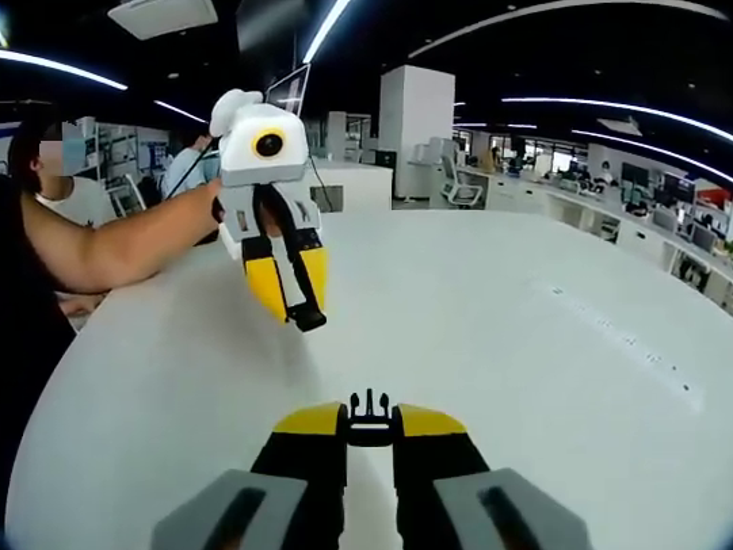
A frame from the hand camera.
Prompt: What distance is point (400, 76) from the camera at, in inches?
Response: around 151.0 in

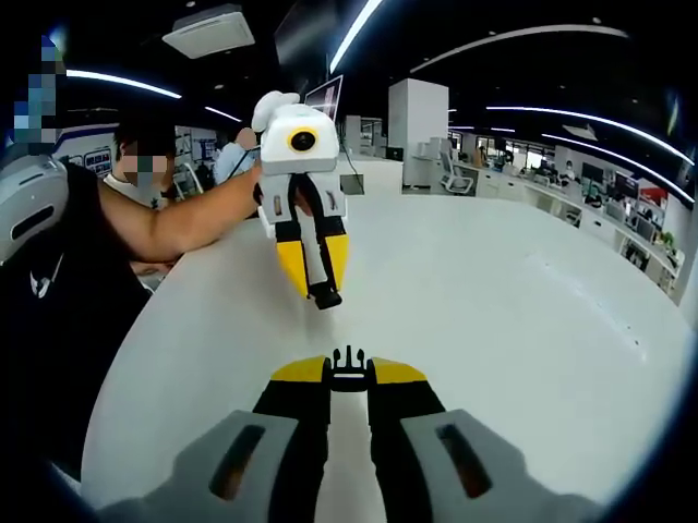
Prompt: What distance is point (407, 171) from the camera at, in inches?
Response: around 175.3 in

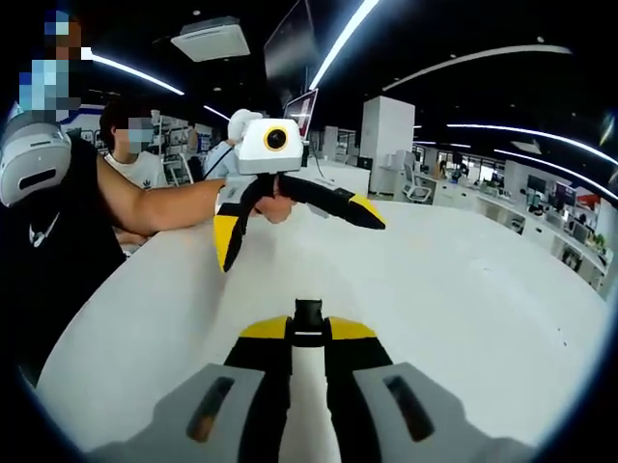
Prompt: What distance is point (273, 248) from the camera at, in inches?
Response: around 12.1 in

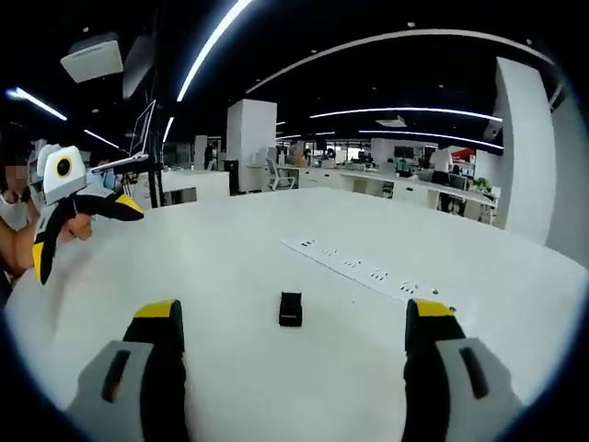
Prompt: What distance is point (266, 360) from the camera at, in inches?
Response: around 4.2 in

